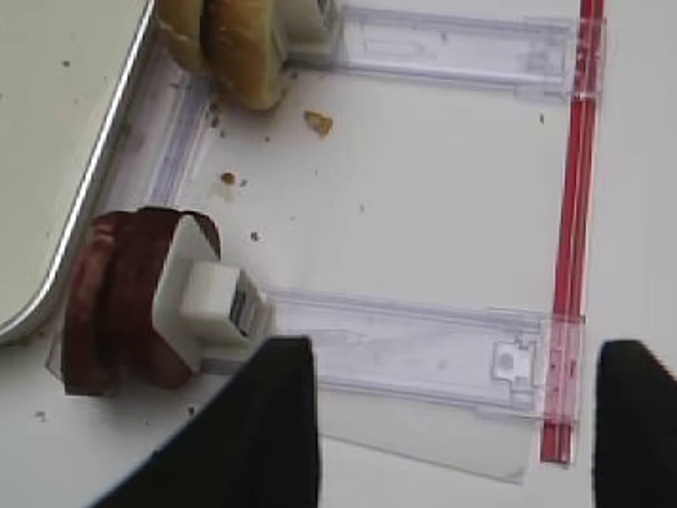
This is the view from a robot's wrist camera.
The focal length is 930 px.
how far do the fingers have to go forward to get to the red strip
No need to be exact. 24 cm
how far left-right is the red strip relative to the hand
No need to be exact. Right 5 cm
